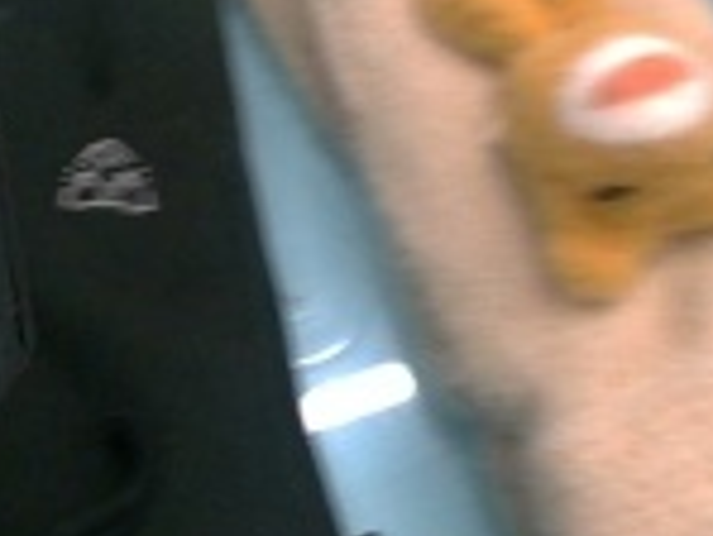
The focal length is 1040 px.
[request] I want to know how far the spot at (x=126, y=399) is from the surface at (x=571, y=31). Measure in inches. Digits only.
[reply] 3.6
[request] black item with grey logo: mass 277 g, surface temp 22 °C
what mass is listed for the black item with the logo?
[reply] The black item's listed mass is 277 g.
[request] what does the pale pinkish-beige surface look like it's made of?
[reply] soft, fuzzy fabric
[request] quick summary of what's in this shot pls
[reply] A blurry close-up of a plush toy on a pale pinkish-beige surface, next to a light blue strip and a black item with a grey logo.
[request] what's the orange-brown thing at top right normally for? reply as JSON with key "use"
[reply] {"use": "playing with or cuddling"}
